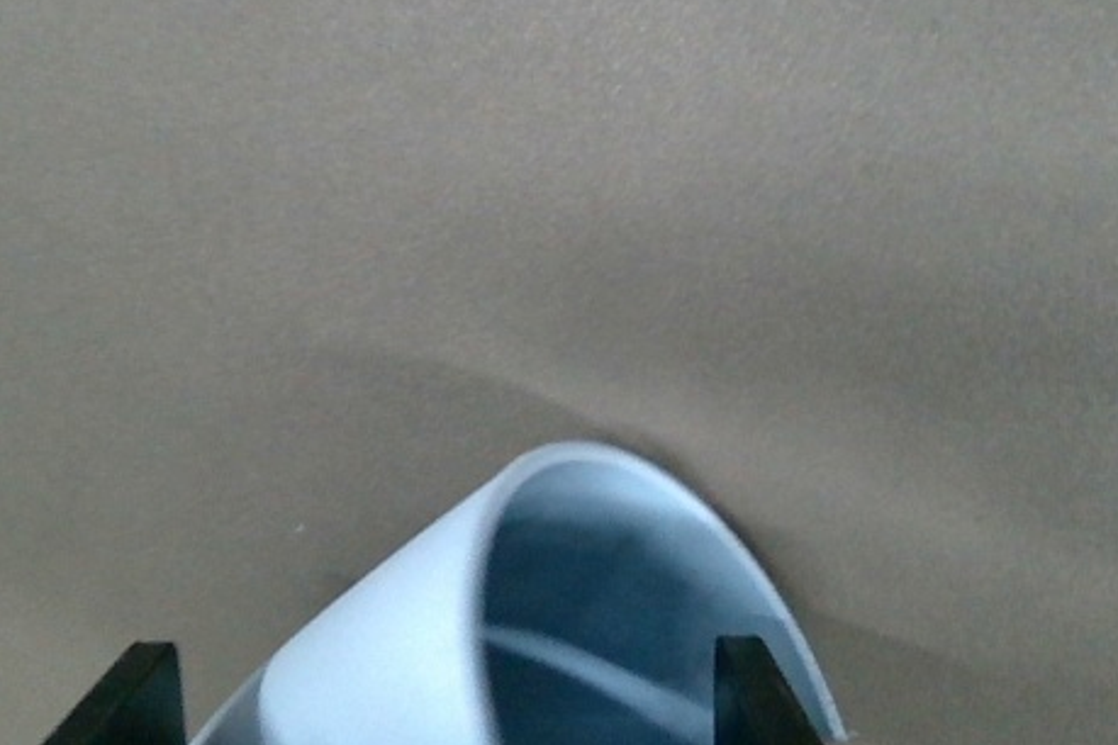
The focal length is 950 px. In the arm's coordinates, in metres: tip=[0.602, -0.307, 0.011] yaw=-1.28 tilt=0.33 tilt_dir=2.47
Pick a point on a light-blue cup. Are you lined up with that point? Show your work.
Light-blue cup: pixel (383, 726)
Going straight down, the gripper lands at: (471, 668)
Error right in the image ≈ 0.006 m (as if seen from straight overhead; perspective puts the point's pixel left of the landing spot)
Error up in the image ≈ 0.027 m (as if seen from straight overhead; perspective puts the point's pixel below the landing spot)
Image right, in the arm's axes = (cos(yaw), sin(yaw)) = (cos(-1.28), sin(-1.28)) = (0.287, -0.958)
Image up, in the arm's axes = (-sin(yaw), cos(yaw)) = (0.958, 0.287)
Move = error right × image right + error up × image up = 0.006 × (0.287, -0.958) + 0.027 × (0.958, 0.287) = (0.028, 0.002) m
Goal = tip + move = (0.602, -0.307) + (0.028, 0.002) = (0.630, -0.305) m
Distance to move = √(0.028² + 0.002²) = 0.028 m
Lined up (within 0.02 m)? 0.028 ≥ 0.02, so no
